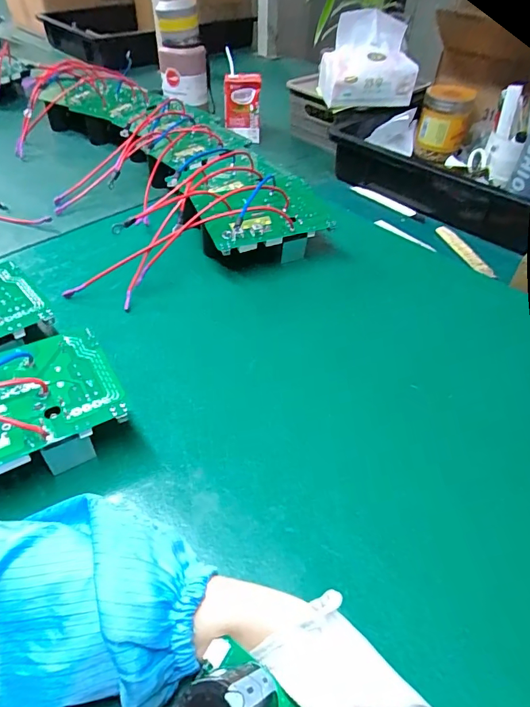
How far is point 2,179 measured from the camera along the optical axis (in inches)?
29.58

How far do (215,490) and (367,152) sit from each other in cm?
59.0

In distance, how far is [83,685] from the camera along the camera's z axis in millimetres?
224

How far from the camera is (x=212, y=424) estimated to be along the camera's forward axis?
40.6 cm

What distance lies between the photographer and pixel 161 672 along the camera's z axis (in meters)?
0.224

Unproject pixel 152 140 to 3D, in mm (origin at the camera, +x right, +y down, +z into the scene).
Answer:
(-182, -345, 714)

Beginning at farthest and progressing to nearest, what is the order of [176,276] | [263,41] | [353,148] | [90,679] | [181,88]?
[263,41] > [181,88] > [353,148] > [176,276] > [90,679]

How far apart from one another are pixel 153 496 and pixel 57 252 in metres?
0.388

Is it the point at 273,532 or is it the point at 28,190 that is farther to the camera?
the point at 28,190

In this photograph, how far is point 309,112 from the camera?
0.880 meters

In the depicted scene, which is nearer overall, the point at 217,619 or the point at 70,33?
the point at 217,619

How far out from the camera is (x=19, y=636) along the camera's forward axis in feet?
0.772

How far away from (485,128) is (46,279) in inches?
30.21

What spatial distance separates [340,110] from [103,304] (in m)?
0.549

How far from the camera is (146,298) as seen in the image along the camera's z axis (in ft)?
1.689

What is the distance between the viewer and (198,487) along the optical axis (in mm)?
353

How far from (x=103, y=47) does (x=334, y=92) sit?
952 mm

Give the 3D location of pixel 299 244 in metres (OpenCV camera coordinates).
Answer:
(0.044, -0.139, 0.564)

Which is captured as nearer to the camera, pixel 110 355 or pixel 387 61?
pixel 110 355

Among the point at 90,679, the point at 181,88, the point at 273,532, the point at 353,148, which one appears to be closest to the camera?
the point at 90,679

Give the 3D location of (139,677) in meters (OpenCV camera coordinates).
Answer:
(-0.061, 0.157, 0.214)

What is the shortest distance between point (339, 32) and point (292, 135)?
0.717 ft

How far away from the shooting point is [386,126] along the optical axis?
2.531 feet
